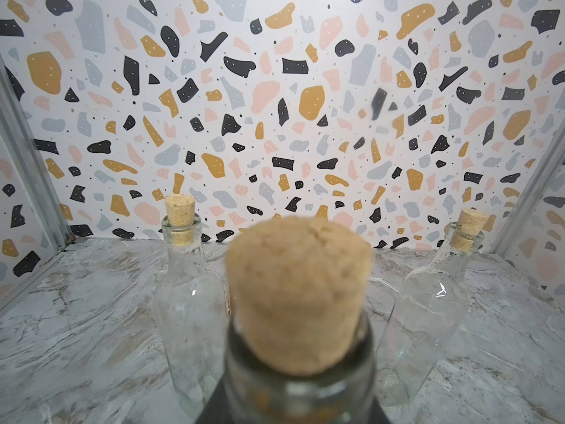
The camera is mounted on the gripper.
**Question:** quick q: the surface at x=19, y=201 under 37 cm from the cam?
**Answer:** No

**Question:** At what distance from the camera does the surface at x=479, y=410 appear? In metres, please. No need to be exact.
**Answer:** 0.32 m

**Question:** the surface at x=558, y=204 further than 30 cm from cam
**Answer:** Yes

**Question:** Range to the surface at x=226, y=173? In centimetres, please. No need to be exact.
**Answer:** 57 cm

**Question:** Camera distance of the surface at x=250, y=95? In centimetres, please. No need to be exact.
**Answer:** 50 cm

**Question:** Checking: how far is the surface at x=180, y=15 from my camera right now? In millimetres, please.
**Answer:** 443 mm

